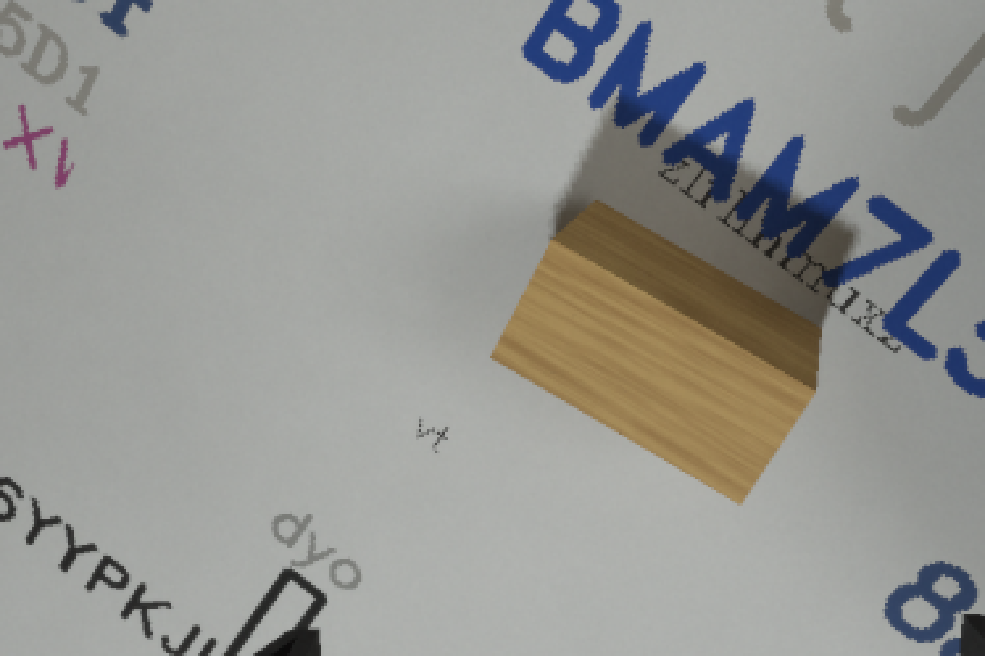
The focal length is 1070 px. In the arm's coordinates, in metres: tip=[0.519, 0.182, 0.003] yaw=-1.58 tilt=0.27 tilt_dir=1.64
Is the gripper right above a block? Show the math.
Block: pixel (662, 349)
Going straight down, the gripper lands at: (720, 391)
Offset right in the image ≈ -0.011 m
Offset up in the image ≈ 0.008 m
Image right, in the arm's axes = (cos(yaw), sin(yaw)) = (cos(-1.58), sin(-1.58)) = (-0.009, -1.000)
Image up, in the arm's axes = (-sin(yaw), cos(yaw)) = (1.000, -0.009)
Move = offset right × image right + offset up × image up = -0.011 × (-0.009, -1.000) + 0.008 × (1.000, -0.009) = (0.008, 0.011) m
New position = tip + move = (0.519, 0.182) + (0.008, 0.011) = (0.527, 0.193) m
Distance to move = √(0.008² + 0.011²) = 0.014 m
Lined up (within 0.02 m)? 0.014 < 0.02, so yes
